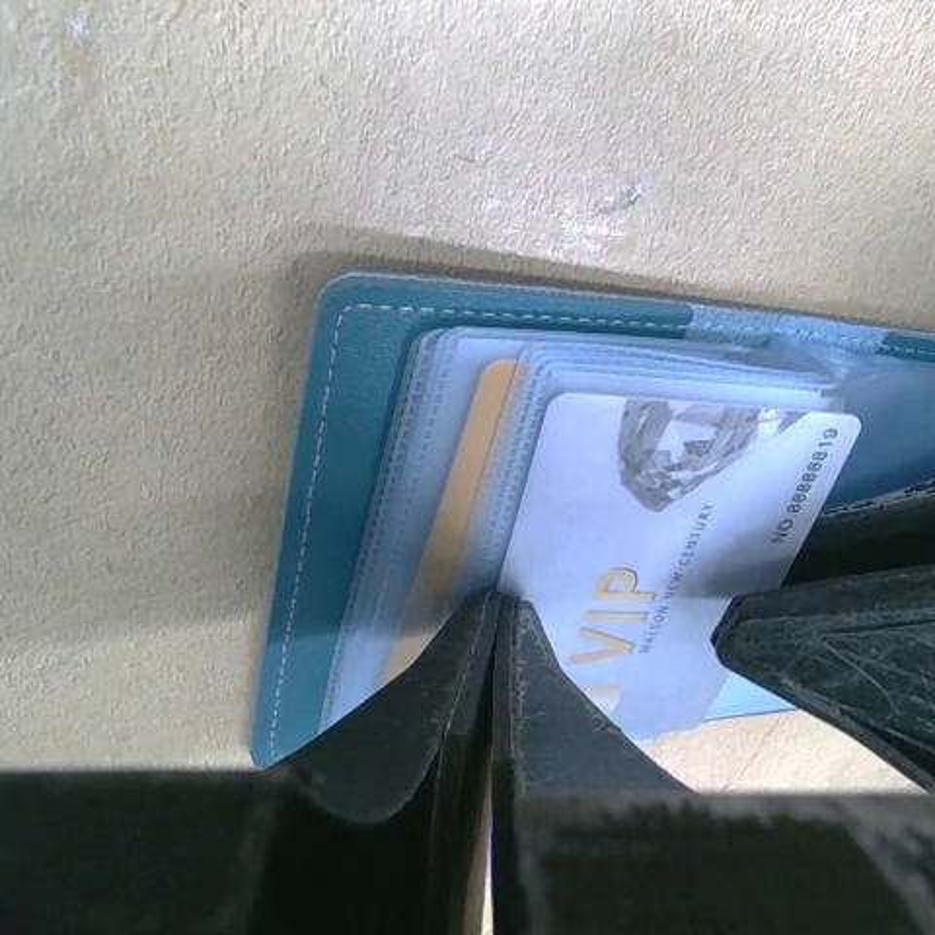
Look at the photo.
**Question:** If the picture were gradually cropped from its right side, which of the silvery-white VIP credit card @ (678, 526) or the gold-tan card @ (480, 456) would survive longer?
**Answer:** The gold-tan card.

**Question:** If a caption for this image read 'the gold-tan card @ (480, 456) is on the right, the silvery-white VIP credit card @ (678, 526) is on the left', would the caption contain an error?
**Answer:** Yes.

